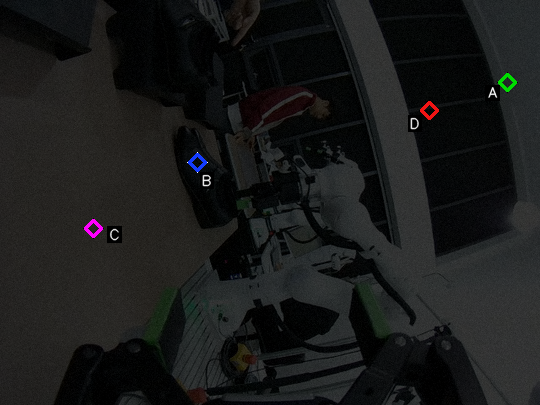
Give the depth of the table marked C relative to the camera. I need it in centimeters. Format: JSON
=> {"estimate_cm": 35}
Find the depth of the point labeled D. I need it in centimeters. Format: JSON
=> {"estimate_cm": 404}
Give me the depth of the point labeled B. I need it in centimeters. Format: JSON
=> {"estimate_cm": 73}
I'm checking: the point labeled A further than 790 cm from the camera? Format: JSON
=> {"estimate": false}
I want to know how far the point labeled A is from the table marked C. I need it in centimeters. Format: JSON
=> {"estimate_cm": 529}
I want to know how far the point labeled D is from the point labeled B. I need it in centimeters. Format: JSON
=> {"estimate_cm": 443}
